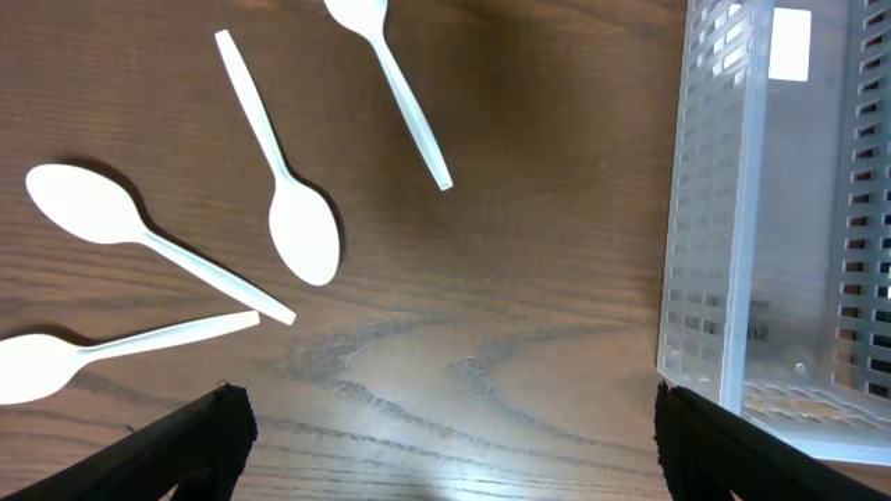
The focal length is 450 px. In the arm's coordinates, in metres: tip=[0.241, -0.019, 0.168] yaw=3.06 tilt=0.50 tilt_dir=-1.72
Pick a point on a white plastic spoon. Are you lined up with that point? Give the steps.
White plastic spoon: at (301, 217)
Where the gripper would land: (438, 318)
Error right in the picture ≈ -0.084 m
Error up in the picture ≈ 0.060 m
Picture right, in the arm's axes = (cos(yaw), sin(yaw)) = (cos(3.06), sin(3.06)) = (-0.997, 0.082)
Picture up, in the arm's axes = (-sin(yaw), cos(yaw)) = (-0.082, -0.997)
Move = error right · picture right + error up · picture up = -0.084 · (-0.997, 0.082) + 0.060 · (-0.082, -0.997) = (0.079, -0.067) m
New position = tip + move = (0.241, -0.019) + (0.079, -0.067) = (0.320, -0.086) m
Distance to move = √(0.079² + (-0.067)²) = 0.104 m
Lined up (within 0.02 m)? 0.104 ≥ 0.02, so no
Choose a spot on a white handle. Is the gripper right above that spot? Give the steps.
White handle: at (199, 266)
Where the gripper would land: (438, 318)
Error right in the picture ≈ -0.145 m
Error up in the picture ≈ 0.030 m
Picture right, in the arm's axes = (cos(yaw), sin(yaw)) = (cos(3.06), sin(3.06)) = (-0.997, 0.082)
Picture up, in the arm's axes = (-sin(yaw), cos(yaw)) = (-0.082, -0.997)
Move = error right · picture right + error up · picture up = -0.145 · (-0.997, 0.082) + 0.030 · (-0.082, -0.997) = (0.142, -0.042) m
New position = tip + move = (0.241, -0.019) + (0.142, -0.042) = (0.383, -0.061) m
Distance to move = √(0.142² + (-0.042)²) = 0.148 m
Lined up (within 0.02 m)? 0.148 ≥ 0.02, so no
